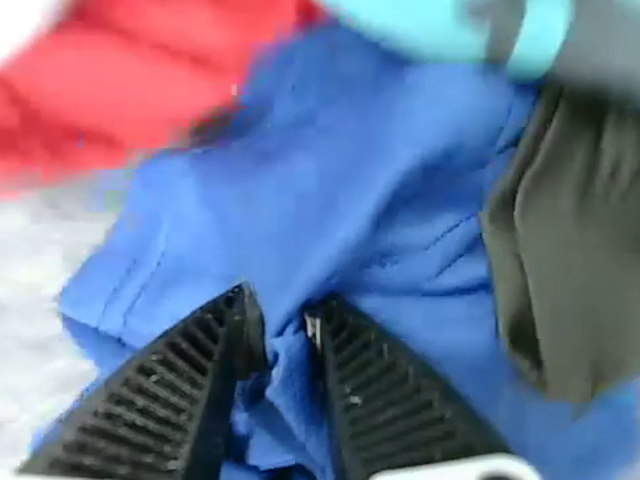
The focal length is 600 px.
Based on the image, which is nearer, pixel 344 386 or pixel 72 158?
pixel 344 386

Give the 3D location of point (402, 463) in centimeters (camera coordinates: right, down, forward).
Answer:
(1.1, 3.0, 8.3)

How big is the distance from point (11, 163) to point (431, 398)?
0.435ft

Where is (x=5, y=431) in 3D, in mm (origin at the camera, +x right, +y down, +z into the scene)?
(-95, 58, 183)

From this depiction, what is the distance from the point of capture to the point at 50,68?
160 millimetres

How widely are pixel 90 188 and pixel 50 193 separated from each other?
0.011 metres

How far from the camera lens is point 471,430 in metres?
0.088

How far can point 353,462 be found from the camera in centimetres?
8.4

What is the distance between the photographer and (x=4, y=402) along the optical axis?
18.2cm

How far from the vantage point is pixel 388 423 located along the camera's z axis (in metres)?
0.091

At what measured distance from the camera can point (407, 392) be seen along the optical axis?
0.316 ft

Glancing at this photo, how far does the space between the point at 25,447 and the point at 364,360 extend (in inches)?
5.23

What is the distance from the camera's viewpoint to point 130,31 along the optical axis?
0.523 feet

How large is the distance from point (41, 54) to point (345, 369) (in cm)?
12.0

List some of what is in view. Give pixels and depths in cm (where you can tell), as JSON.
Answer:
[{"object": "crumpled bright-blue cotton shirt", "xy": [369, 187]}, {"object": "limp olive-green cloth shirt", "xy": [620, 238]}, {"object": "rumpled red fabric shirt", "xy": [119, 68], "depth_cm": 15.9}]

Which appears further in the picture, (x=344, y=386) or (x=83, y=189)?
(x=83, y=189)

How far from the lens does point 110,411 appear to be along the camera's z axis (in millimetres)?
90
